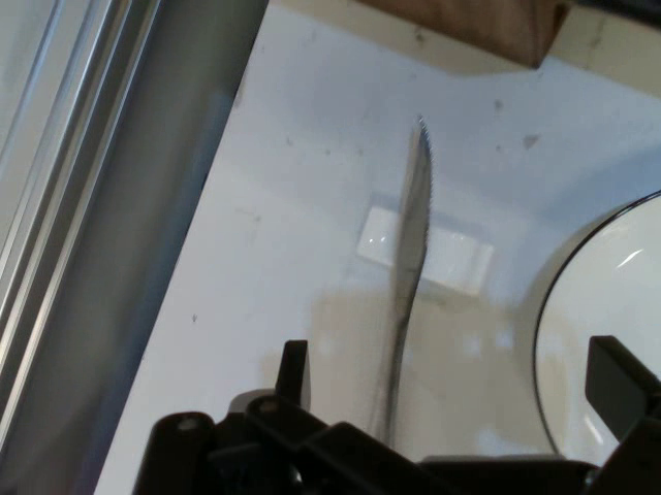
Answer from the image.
Input: How far away from the viewer does the knife @ column 408, row 272 sit? I need it in mm. Answer in a sentence.
Output: The camera depth at the knife @ column 408, row 272 is 366 mm.
Input: What's the spatial distance between the knife @ column 408, row 272 and point column 459, row 142? I need it in mm. Answer in a sentence.
Output: The distance separating the knife @ column 408, row 272 and point column 459, row 142 is roughly 81 mm.
Input: Is point column 164, row 201 or is point column 403, row 279 the farther one from the camera? Answer in a sentence.
Output: Looking at point column 164, row 201 and point column 403, row 279, the one further back is point column 164, row 201.
Input: Give me the depth of point column 472, row 452. I need it in mm. Answer in a sentence.
Output: Looking through the camera, point column 472, row 452 is about 348 mm away.
Input: I wonder if point column 16, row 335 is further away from the camera than point column 591, row 102. Answer yes or no.
Output: Yes.
Input: Camera distance of point column 459, row 142? I need it in mm. Answer in a sentence.
Output: In this image, the depth of point column 459, row 142 is roughly 363 mm.
Input: Camera distance of point column 462, row 323? I need it in mm. Answer in a sentence.
Output: The depth of point column 462, row 323 is 354 mm.
Input: distance point column 164, row 201 and point column 403, row 279
I need it in mm. Answer in a sentence.
Output: The 3D distance between point column 164, row 201 and point column 403, row 279 comes to 349 mm.
